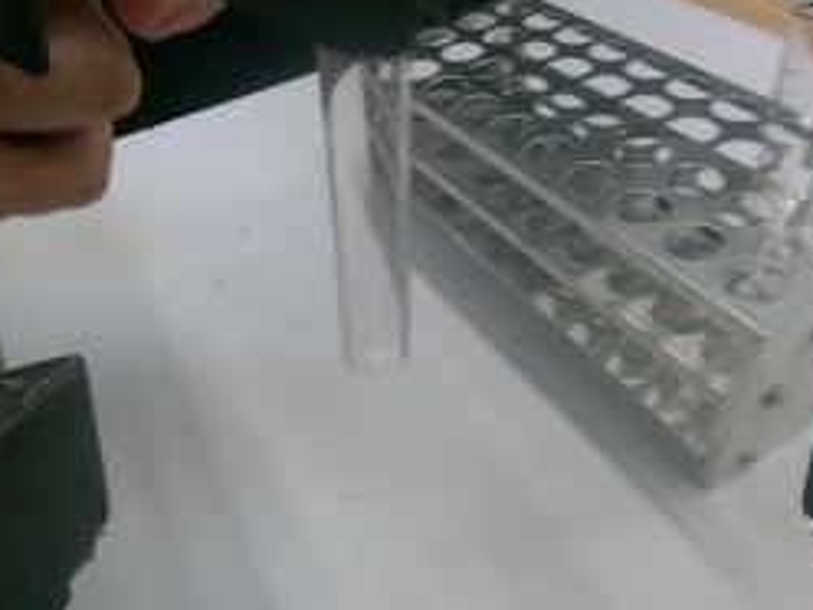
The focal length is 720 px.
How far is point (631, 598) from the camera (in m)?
0.22
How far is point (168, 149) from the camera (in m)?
0.45
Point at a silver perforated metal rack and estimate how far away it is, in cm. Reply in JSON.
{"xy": [686, 244], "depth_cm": 21.7}
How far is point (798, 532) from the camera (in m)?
0.23
